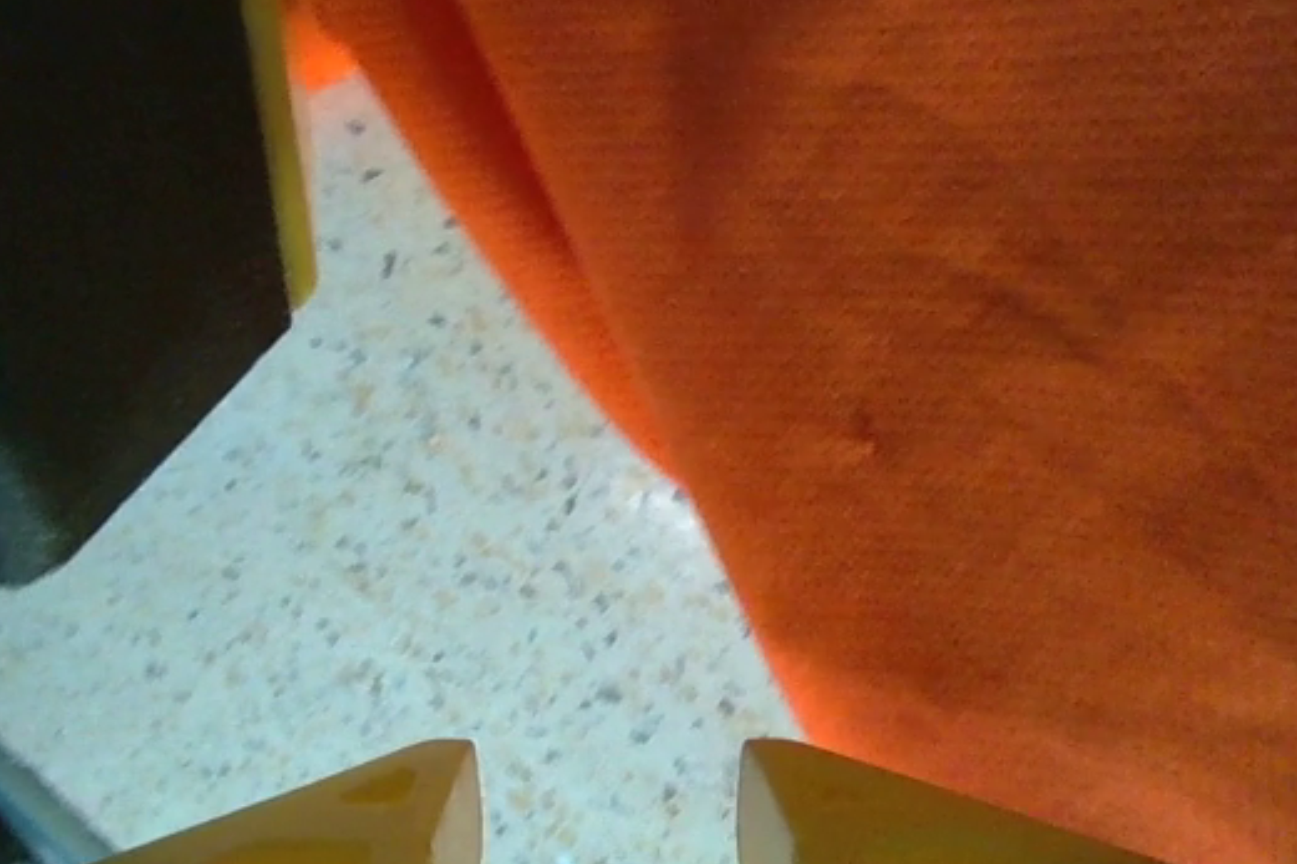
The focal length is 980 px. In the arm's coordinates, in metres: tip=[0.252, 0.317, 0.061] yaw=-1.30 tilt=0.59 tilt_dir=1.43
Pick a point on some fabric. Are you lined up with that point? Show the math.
Fabric: at (924, 168)
Where the gripper would land: (742, 659)
Offset right in the picture ~ 0.019 m
Offset up in the picture ~ 0.057 m
Picture right, in the arm's axes = (cos(yaw), sin(yaw)) = (cos(-1.30), sin(-1.30)) = (0.267, -0.964)
Picture up, in the arm's axes = (-sin(yaw), cos(yaw)) = (0.964, 0.267)
Move = offset right * picture right + offset up * picture up = 0.019 * (0.267, -0.964) + 0.057 * (0.964, 0.267) = (0.060, -0.003) m
Target = tip + move = (0.252, 0.317) + (0.060, -0.003) = (0.312, 0.314) m
Length of the move = sqrt(0.060**2 + (-0.003)**2) = 0.060 m
Lined up (within 0.02 m)? 0.060 >= 0.02, so no
